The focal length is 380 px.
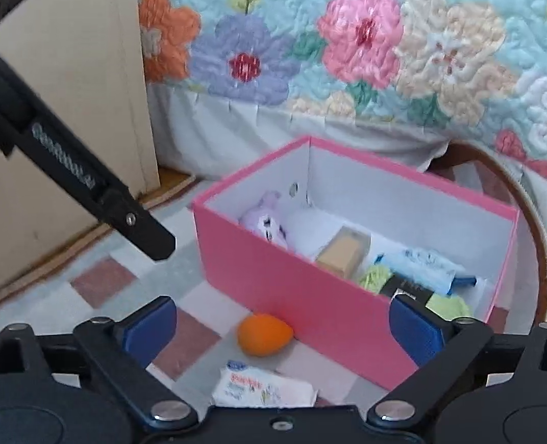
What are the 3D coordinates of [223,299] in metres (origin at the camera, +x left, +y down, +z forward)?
(0.056, 0.087, 0.413)

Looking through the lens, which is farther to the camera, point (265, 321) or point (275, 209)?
point (275, 209)

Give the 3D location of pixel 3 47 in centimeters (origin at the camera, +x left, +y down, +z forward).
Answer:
(30.8, -19.5, 31.6)

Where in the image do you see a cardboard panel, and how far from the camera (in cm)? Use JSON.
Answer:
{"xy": [71, 92], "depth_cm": 41.6}

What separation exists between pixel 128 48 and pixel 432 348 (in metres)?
0.521

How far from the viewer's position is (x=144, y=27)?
0.519m

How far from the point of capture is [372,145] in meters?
0.546

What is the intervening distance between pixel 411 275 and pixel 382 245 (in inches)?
5.48

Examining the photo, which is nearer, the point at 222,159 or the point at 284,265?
the point at 284,265

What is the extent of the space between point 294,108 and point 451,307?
37.5cm

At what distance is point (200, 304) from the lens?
0.407m

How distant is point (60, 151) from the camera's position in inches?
5.09

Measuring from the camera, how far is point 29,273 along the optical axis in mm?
437

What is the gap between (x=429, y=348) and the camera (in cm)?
9.8

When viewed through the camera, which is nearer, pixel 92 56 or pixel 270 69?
pixel 92 56

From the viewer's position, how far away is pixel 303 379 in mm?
331

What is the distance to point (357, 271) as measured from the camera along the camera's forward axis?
376mm

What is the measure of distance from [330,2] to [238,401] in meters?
0.523
